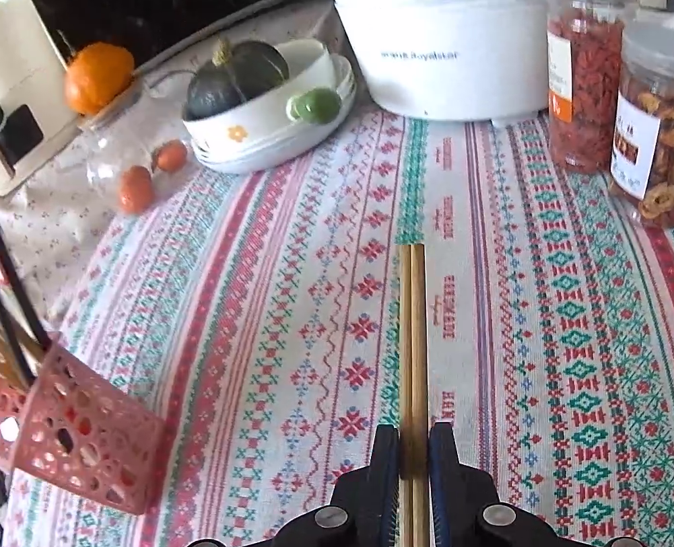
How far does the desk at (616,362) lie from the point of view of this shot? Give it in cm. 16.6 centimetres
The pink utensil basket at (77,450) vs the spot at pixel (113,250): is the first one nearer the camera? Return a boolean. true
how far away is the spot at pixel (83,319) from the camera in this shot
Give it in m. 0.350 metres
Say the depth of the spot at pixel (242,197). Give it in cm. 36.3 centimetres
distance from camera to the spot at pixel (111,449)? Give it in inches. 7.8 inches
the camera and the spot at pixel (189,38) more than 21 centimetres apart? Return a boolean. true
